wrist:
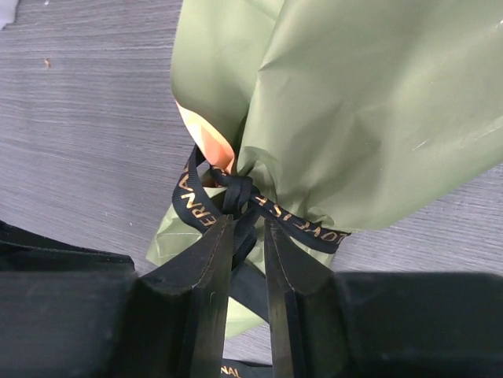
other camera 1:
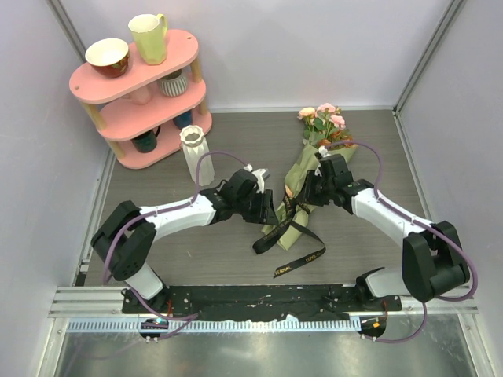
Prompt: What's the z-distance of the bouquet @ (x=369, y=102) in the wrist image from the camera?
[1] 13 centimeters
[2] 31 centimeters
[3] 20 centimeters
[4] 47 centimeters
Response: 1

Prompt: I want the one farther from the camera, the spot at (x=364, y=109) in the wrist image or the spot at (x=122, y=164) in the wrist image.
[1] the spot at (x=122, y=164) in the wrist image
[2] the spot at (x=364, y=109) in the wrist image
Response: 1

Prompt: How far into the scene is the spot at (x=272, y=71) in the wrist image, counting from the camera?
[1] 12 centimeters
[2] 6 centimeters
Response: 1

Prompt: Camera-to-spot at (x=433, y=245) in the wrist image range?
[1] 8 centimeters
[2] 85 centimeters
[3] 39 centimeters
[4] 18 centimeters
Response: 4

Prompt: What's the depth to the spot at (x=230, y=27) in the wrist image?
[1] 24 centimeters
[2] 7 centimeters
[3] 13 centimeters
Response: 3

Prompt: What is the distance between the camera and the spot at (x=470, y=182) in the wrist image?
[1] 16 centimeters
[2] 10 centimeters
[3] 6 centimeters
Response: 1

